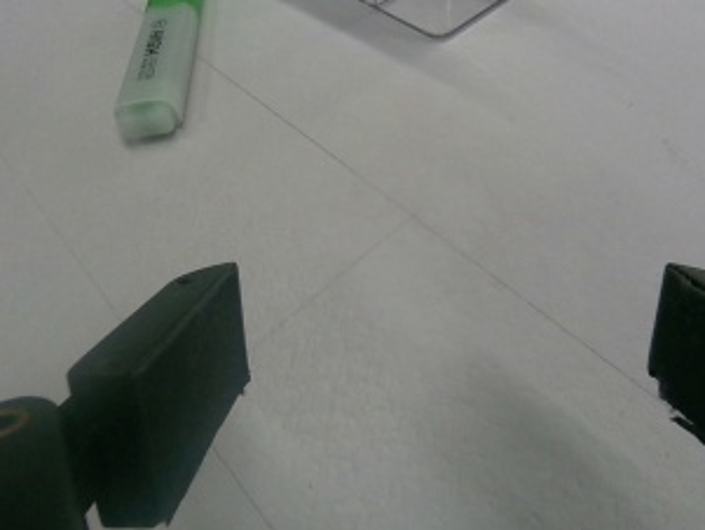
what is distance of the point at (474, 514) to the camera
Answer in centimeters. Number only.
12.1
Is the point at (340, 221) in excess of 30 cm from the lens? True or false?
False
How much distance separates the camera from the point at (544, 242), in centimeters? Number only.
16.0
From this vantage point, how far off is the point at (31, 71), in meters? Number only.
0.259
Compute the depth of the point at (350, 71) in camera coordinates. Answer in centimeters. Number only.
22.3
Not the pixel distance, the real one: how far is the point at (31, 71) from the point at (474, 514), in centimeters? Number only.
27.7
